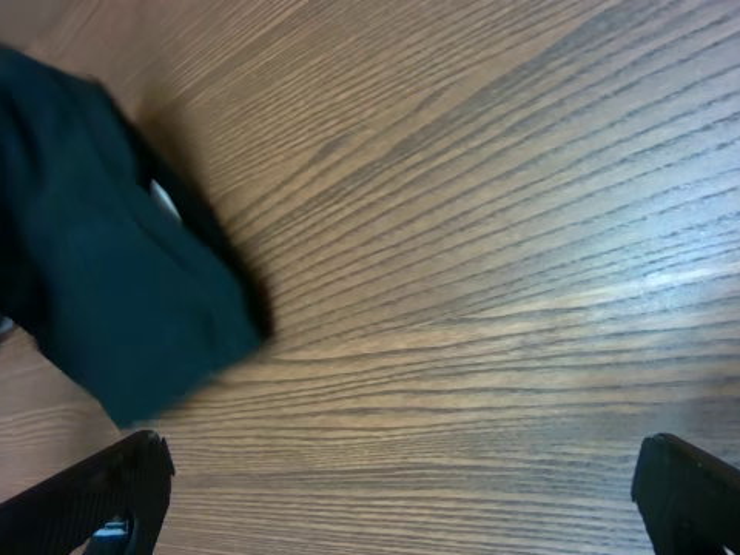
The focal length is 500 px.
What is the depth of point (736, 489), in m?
0.069
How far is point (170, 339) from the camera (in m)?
0.327
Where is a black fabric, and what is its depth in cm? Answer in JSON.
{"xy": [48, 236], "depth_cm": 33.9}
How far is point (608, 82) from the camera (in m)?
0.220
